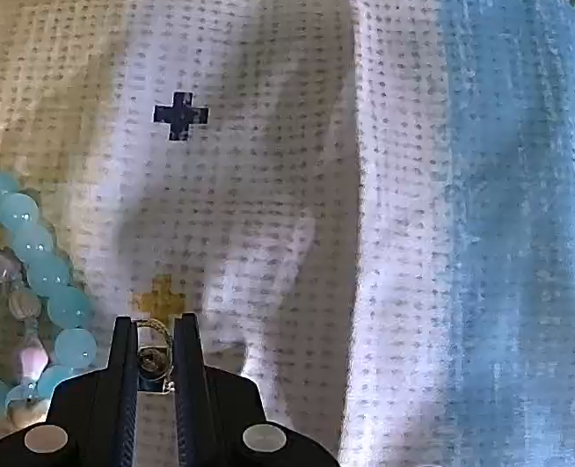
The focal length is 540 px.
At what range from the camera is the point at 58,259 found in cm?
13.8

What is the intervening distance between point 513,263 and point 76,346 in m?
0.123

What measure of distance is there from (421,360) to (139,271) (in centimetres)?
8.0

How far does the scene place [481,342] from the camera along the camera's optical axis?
14.2 cm

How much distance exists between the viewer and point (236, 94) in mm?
158

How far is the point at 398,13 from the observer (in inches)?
6.49

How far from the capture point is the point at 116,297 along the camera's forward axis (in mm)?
140

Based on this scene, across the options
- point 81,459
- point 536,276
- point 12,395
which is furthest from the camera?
point 536,276

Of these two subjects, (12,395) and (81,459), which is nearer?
(81,459)

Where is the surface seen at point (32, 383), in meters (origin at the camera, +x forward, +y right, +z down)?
(0.125, -0.064, 0.040)

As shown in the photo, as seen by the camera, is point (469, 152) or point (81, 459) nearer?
point (81, 459)

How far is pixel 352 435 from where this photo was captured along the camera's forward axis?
0.132 m

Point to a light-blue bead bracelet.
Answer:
(41, 266)

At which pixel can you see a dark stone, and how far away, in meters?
(153, 359), 0.127 meters

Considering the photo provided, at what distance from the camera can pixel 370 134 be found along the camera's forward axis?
0.503ft

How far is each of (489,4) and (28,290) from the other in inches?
6.86

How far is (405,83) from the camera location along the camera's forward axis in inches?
6.23

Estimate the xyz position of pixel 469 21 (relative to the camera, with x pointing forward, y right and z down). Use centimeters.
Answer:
(16.5, 6.4, -6.8)

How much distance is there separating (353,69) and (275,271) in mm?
66
